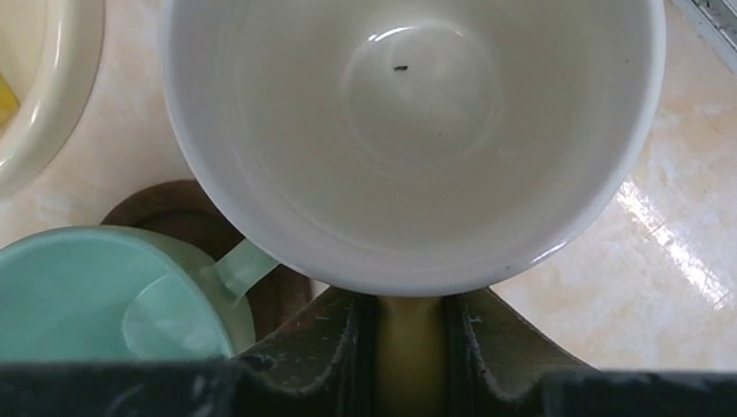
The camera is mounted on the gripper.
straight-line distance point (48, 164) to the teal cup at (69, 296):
2.5 inches
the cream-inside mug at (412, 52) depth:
5.1 inches
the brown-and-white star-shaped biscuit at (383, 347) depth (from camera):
can't see any brown-and-white star-shaped biscuit
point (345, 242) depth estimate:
4.0 inches
